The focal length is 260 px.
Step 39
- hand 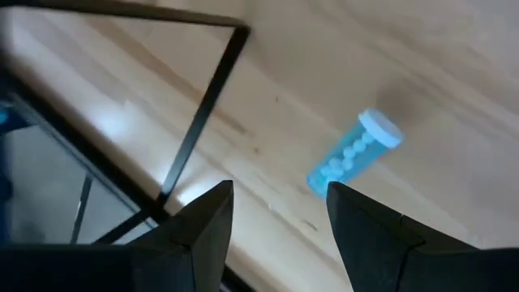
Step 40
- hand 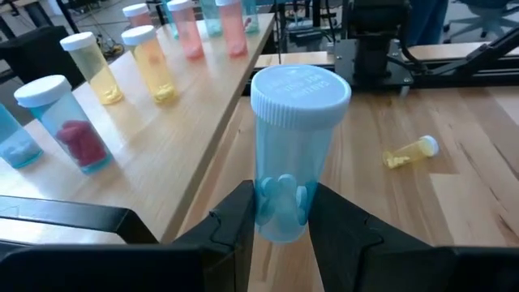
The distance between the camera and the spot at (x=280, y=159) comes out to 3 inches.
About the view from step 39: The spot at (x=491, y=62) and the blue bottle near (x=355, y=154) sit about 3 inches from each other.
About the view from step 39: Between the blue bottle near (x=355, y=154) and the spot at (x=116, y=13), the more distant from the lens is the blue bottle near (x=355, y=154).
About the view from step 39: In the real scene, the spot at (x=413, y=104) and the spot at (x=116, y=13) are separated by 6 inches, point to point.
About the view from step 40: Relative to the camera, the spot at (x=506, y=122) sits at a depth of 14 inches.
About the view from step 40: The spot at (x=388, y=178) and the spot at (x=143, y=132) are 11 inches apart.
